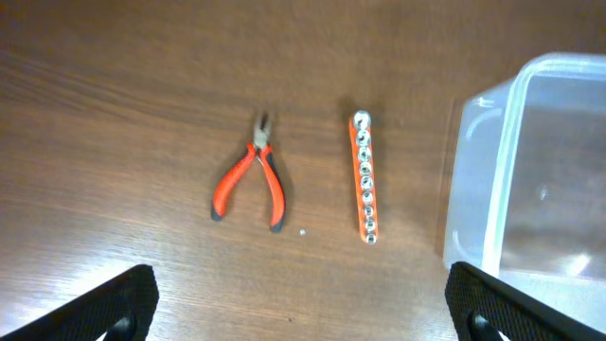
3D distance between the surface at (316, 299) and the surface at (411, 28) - 277 millimetres
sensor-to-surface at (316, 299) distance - 306 millimetres
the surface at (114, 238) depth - 310 millimetres
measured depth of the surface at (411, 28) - 287 millimetres
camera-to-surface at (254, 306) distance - 309 millimetres
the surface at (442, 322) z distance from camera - 303 millimetres
